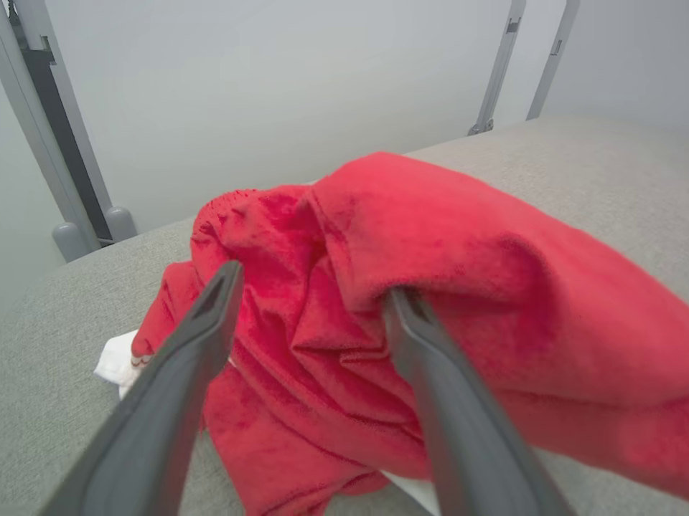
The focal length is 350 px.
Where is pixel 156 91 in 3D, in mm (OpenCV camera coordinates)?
(-287, -256, 507)

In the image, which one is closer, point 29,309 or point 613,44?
point 29,309

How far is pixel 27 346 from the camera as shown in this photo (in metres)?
0.230

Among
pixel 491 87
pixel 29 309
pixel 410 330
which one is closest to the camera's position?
pixel 410 330

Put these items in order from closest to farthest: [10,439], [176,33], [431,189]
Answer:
1. [431,189]
2. [10,439]
3. [176,33]

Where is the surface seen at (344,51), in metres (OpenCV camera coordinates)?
(-0.001, -0.402, 0.678)

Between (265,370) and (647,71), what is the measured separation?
1.003m

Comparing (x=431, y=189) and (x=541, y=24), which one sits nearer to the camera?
(x=431, y=189)

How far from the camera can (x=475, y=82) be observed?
0.993m

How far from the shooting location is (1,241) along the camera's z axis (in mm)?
470

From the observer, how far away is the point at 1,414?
0.196 m

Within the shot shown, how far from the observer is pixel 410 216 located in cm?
10.7

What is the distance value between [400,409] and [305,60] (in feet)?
2.178

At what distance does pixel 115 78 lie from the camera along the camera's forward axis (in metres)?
0.464

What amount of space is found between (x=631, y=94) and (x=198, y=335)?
41.01 inches

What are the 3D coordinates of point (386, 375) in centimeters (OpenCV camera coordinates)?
(1.5, 4.2, 12.8)

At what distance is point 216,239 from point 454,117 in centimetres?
102.3

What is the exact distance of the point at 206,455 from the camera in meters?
0.172

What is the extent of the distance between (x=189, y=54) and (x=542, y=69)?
884 mm

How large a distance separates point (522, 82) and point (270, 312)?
44.49 inches

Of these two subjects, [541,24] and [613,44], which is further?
[541,24]

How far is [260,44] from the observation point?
1.863ft

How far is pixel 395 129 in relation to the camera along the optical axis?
896mm
